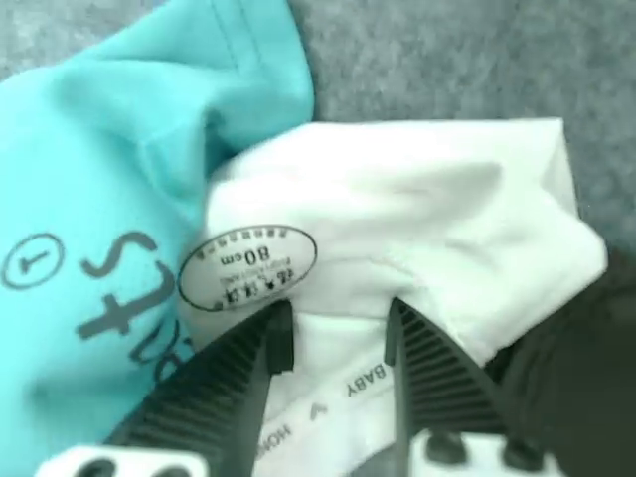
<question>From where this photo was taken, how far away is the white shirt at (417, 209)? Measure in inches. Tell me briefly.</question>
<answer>The distance from the camera to the white shirt at (417, 209) is 4 inches.</answer>
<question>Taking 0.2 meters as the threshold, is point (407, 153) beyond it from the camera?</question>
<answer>No</answer>
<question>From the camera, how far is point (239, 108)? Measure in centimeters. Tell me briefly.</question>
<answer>Along the camera's viewing axis, point (239, 108) is 10 centimeters out.</answer>
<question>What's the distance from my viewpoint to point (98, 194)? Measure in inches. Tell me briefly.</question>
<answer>The z-distance from the camera to point (98, 194) is 4 inches.</answer>
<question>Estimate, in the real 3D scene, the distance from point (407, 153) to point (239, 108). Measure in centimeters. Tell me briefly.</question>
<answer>Measured point to point, point (407, 153) and point (239, 108) are 4 centimeters apart.</answer>
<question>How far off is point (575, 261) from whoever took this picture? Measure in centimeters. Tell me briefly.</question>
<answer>Point (575, 261) appears at a camera distance of 11 centimeters.</answer>
